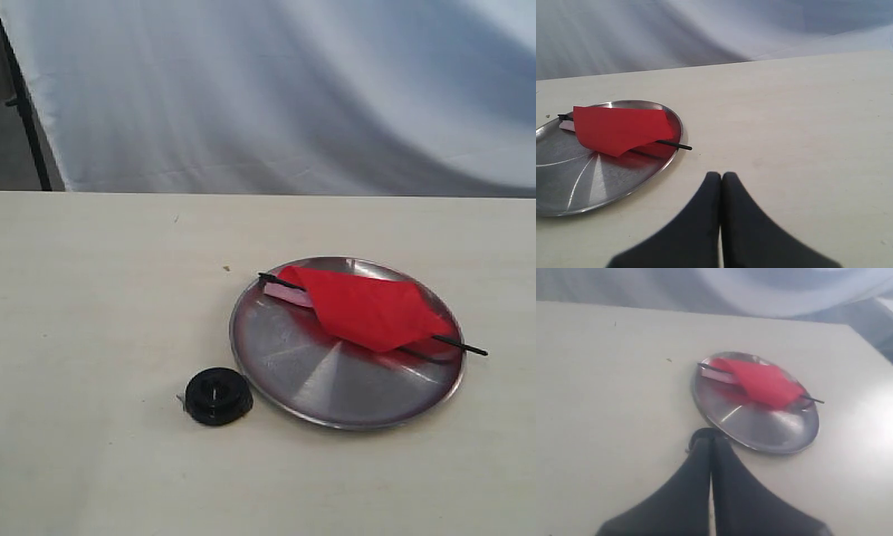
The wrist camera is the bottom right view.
1. From this vantage point, how far off is the tray seen at (781, 435)?
47.8 centimeters
2. Pixel (816, 458) — depth?
47.7 centimeters
3. How much distance lies between the tray seen at (781, 435) and pixel (623, 334), point to point?
36.3 centimeters
4. I want the one farther from the camera, pixel (828, 358) or pixel (691, 401).
Pixel (828, 358)
5. What distance separates pixel (737, 397) from the camera?
51.7 centimeters
6. Depth-wise, which is further back, pixel (869, 390) or pixel (623, 334)?
Pixel (869, 390)
7. So how far away from us is pixel (566, 461) in this picture?
34.0 centimeters
